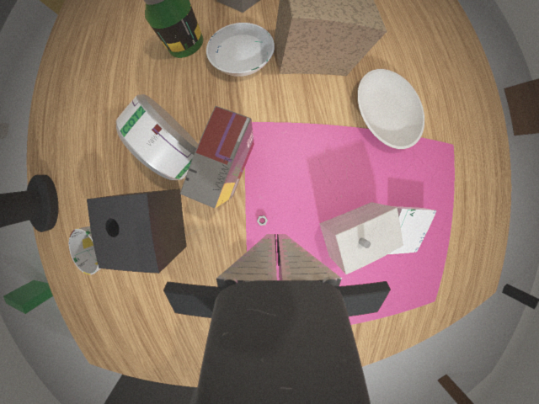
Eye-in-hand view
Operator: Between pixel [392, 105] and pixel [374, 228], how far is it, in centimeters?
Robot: 15.7cm
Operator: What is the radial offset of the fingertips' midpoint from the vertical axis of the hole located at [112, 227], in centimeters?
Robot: 13.3cm
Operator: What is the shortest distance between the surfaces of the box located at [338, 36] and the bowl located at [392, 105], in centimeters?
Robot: 1.5cm
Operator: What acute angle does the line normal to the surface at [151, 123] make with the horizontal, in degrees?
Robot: 79°
